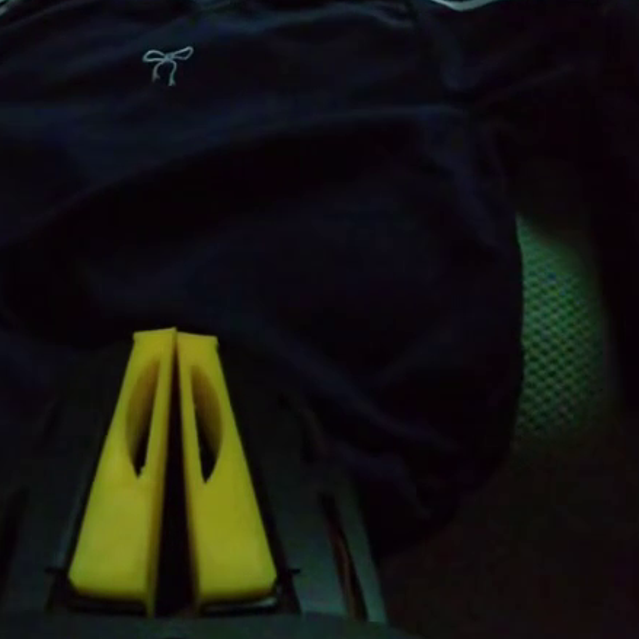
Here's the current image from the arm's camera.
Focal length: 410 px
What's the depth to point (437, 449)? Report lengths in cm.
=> About 20.7cm from the camera.
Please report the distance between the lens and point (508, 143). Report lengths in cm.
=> That's 27.5cm.
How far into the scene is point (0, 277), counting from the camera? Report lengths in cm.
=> Around 19.6cm.
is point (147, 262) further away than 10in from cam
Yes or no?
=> no
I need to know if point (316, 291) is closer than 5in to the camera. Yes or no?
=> no
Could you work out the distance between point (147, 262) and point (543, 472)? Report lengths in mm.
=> roughly 261mm
